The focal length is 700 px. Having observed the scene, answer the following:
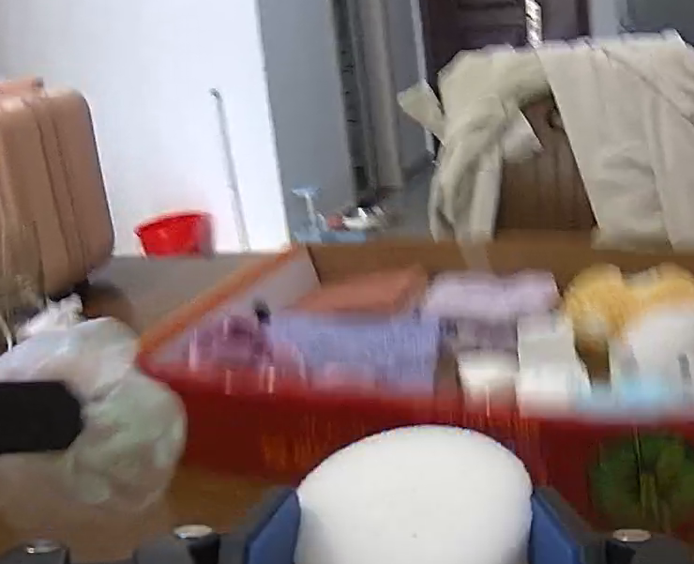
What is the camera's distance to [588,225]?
1.11 metres

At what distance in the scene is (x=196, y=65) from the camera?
115.90 inches

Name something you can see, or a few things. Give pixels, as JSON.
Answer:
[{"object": "open red box", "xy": [449, 413]}]

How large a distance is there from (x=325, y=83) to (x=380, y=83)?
2.634ft

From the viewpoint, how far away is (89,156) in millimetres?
755

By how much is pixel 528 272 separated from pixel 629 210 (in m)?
0.64

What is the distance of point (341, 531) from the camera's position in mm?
124

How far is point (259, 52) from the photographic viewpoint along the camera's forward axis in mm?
2822

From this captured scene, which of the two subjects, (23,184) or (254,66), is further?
(254,66)

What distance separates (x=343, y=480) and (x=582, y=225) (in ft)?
3.49

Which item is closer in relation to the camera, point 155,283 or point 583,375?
point 583,375

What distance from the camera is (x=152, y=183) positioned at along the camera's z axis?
127.66 inches

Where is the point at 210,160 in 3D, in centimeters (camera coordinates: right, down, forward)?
(-61.9, -55.3, 309.1)

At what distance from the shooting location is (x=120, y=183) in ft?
10.88

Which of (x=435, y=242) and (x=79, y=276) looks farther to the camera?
(x=79, y=276)

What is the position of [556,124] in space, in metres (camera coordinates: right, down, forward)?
(0.353, -0.274, 1.138)

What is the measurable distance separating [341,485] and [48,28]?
3.62 metres

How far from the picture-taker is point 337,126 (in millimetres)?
3590
